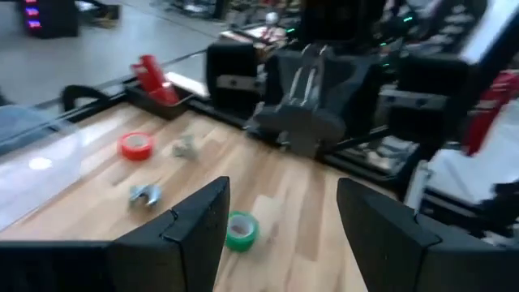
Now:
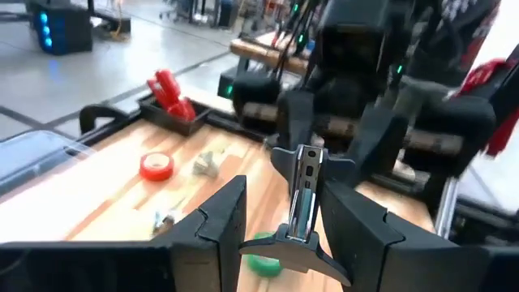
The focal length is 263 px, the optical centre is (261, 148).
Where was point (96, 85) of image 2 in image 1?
[82, 70]
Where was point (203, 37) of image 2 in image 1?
[196, 29]
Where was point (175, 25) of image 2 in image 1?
[167, 15]
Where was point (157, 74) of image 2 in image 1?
[142, 58]
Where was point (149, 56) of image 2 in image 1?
[138, 44]
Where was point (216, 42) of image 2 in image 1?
[208, 34]
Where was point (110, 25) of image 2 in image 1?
[99, 11]
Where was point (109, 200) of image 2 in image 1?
[86, 177]
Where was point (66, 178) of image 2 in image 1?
[45, 153]
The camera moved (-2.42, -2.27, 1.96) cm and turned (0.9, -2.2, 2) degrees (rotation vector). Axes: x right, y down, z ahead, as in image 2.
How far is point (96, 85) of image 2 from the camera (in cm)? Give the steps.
Match in image 1: (82, 70)
Lens distortion: small
Corrected for the turn = (82, 70) rotated by (-0.9, 2.2, -2) degrees = (95, 82)
Parallax in y = 82 - 85 = -3 px, too small to triangulate
Depth ≈ 274.1 cm
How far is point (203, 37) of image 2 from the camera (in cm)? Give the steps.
Match in image 1: (196, 29)
Lens distortion: small
Corrected for the turn = (196, 29) rotated by (-0.9, 2.2, -2) degrees = (203, 37)
Parallax in x = 203 - 203 = 0 px, too small to triangulate
Depth ≈ 533.2 cm
